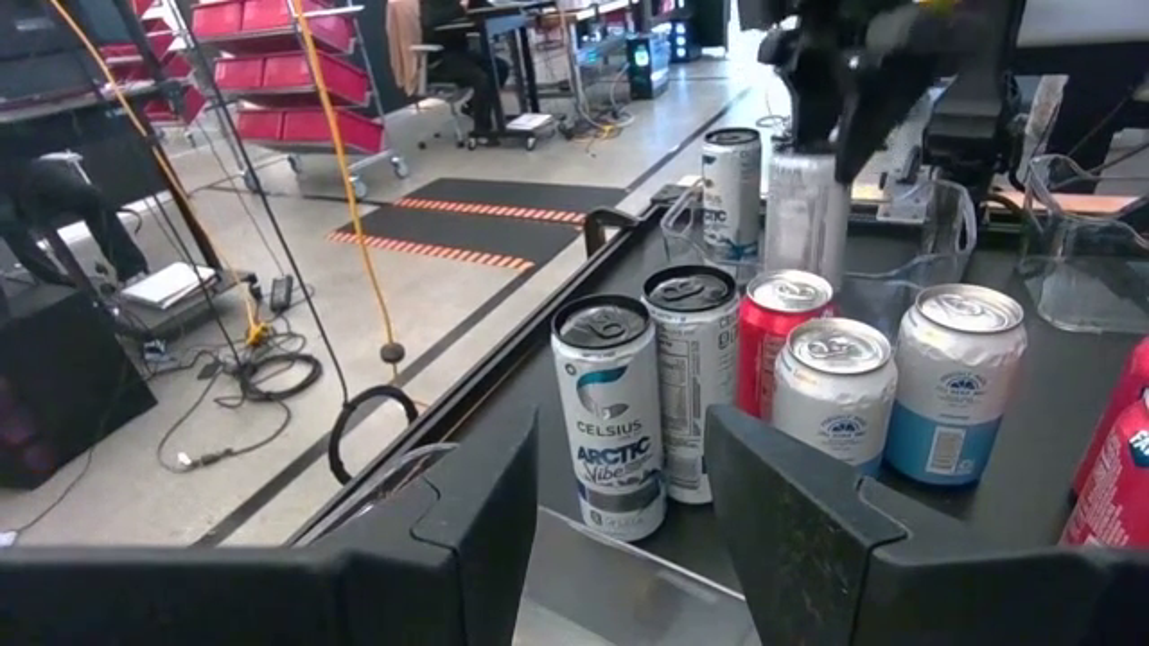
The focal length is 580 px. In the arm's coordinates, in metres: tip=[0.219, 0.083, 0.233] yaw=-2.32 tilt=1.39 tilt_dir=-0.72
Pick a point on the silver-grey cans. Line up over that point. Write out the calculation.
Silver-grey cans: at (607, 422)
Spot straight below the gripper: below the image
Gap right in the image ≈ -0.013 m
Gap up in the image ≈ 0.163 m
Image right, in the arm's axes = (cos(yaw), sin(yaw)) = (cos(-2.32), sin(-2.32)) = (-0.681, -0.732)
Image up, in the arm's axes = (-sin(yaw), cos(yaw)) = (0.732, -0.681)
Move = gap right × image right + gap up × image up = -0.013 × (-0.681, -0.732) + 0.163 × (0.732, -0.681) = (0.128, -0.101) m
Target = tip + move = (0.219, 0.083) + (0.128, -0.101) = (0.347, -0.018) m
Length of the move = √(0.128² + (-0.101)²) = 0.163 m
Lined up to begin with (within 0.02 m)? 0.163 ≥ 0.02, so no
